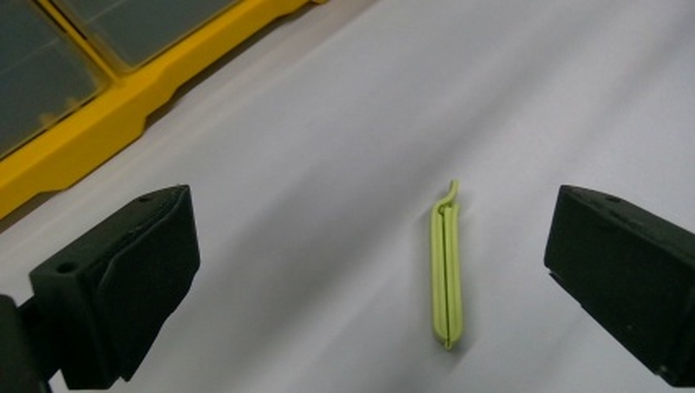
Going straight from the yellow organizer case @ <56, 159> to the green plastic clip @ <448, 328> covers 19.8 cm.
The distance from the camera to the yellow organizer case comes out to 17.4 cm.
